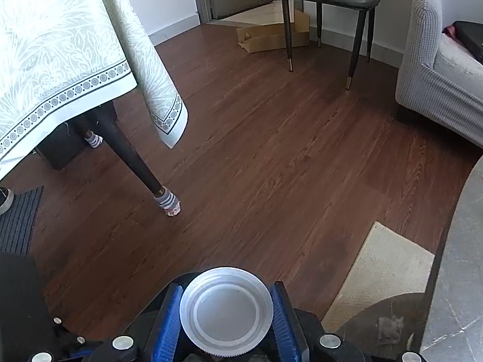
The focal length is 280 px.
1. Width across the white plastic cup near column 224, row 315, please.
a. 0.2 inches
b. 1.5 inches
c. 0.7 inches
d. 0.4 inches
b. 1.5 inches
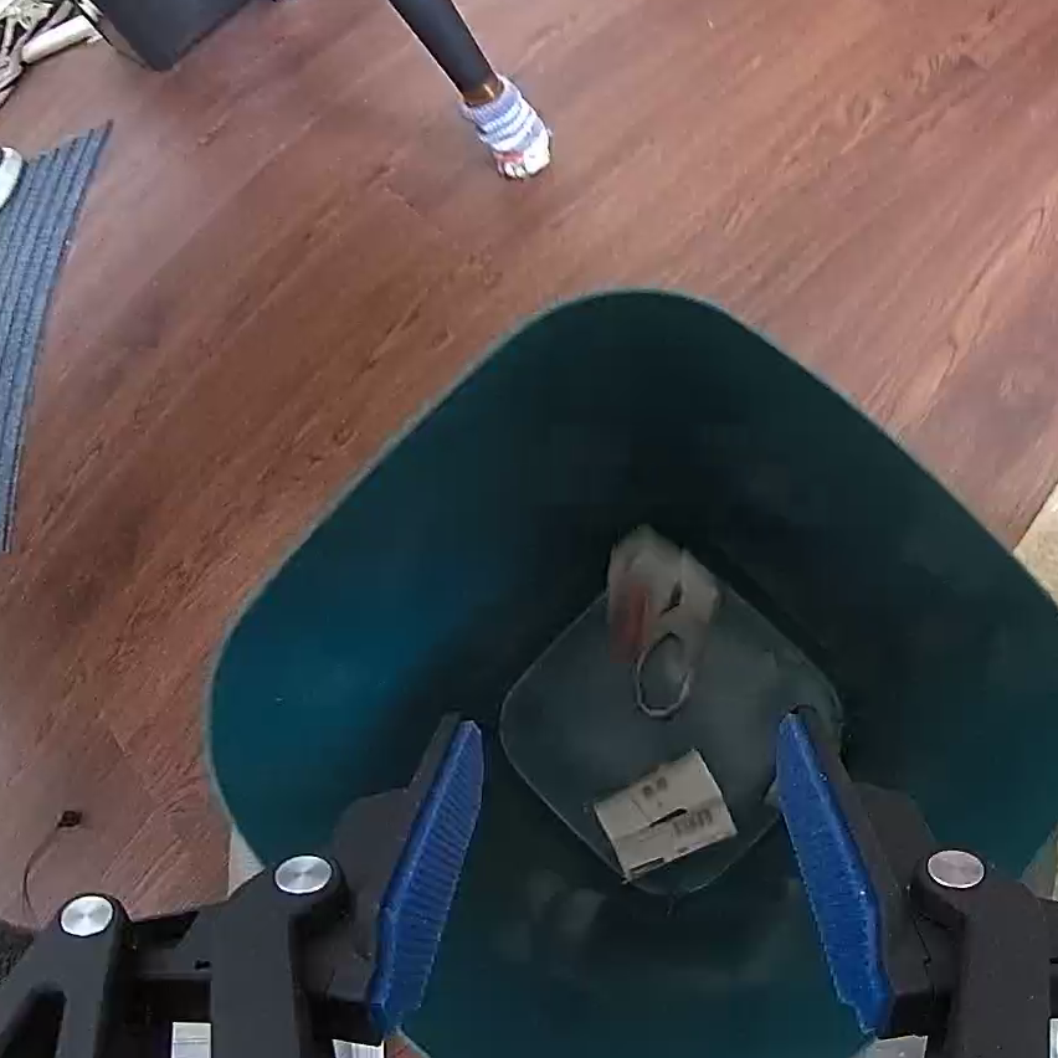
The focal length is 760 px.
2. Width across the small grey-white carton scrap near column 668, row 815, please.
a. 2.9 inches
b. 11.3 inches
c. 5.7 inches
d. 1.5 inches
a. 2.9 inches
